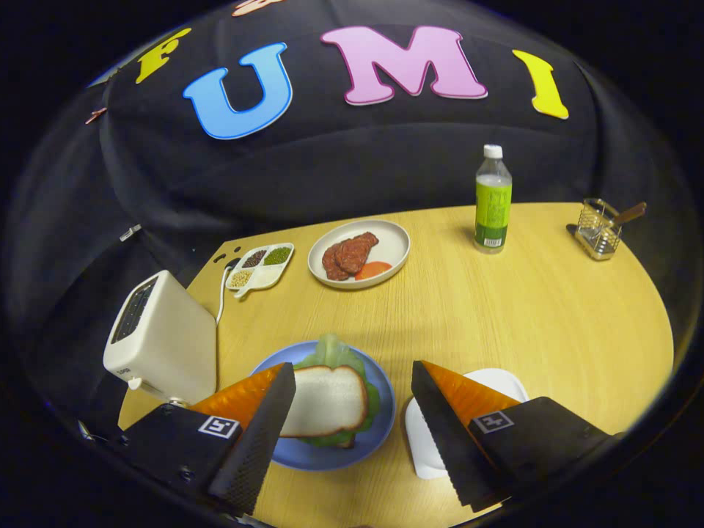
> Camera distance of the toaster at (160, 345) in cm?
21.8 cm
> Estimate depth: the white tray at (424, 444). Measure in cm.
17.4 cm
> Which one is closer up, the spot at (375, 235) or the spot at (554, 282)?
The spot at (554, 282)
